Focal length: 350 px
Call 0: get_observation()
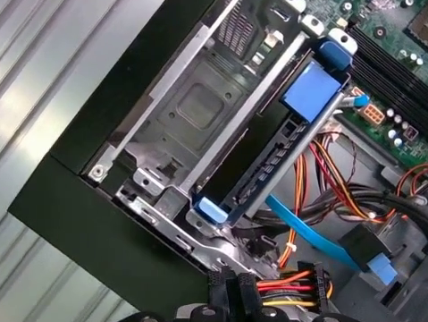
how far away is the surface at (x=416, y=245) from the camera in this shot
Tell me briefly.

The depth is 29.8 centimeters.

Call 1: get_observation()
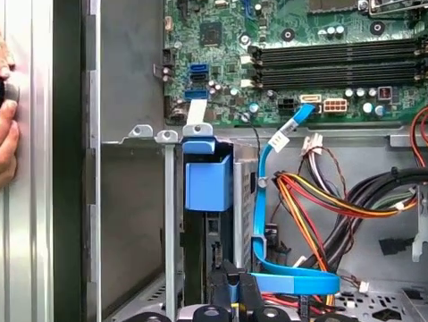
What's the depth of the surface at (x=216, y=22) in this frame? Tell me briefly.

It's roughly 33.5 centimeters from the lens.

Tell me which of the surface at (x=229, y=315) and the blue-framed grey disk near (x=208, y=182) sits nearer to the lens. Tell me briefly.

That's the surface at (x=229, y=315).

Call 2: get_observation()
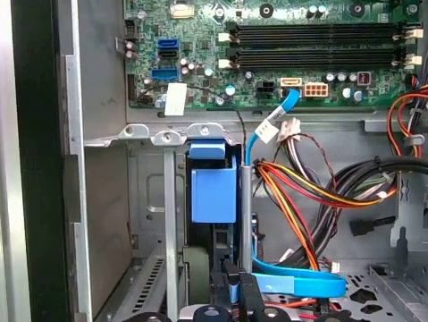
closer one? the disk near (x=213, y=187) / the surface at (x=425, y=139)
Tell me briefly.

The closer one is the disk near (x=213, y=187).

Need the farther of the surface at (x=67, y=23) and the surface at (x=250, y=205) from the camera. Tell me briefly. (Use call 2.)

The surface at (x=250, y=205), by depth.

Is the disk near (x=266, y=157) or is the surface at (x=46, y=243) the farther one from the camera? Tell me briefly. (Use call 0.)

That would be the surface at (x=46, y=243).

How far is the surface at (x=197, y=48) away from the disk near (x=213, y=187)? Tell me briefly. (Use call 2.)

They're about 16.9 centimeters apart.

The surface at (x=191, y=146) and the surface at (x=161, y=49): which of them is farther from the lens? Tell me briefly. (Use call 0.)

The surface at (x=191, y=146) is deeper.

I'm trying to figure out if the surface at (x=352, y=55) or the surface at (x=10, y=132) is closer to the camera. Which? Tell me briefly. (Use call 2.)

The surface at (x=352, y=55) is closer to the camera.

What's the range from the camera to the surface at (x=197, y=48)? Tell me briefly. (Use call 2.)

29.9 centimeters or so.

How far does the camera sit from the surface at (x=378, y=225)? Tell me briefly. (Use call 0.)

Maybe 30.0 centimeters.

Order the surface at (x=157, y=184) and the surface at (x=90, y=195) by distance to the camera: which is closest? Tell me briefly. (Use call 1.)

The surface at (x=90, y=195) is closer to the camera.

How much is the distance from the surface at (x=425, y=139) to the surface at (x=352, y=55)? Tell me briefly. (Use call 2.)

Straight line: 9.2 centimeters.

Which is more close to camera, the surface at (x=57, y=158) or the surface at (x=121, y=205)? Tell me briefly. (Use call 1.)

It looks like the surface at (x=57, y=158) is nearer.

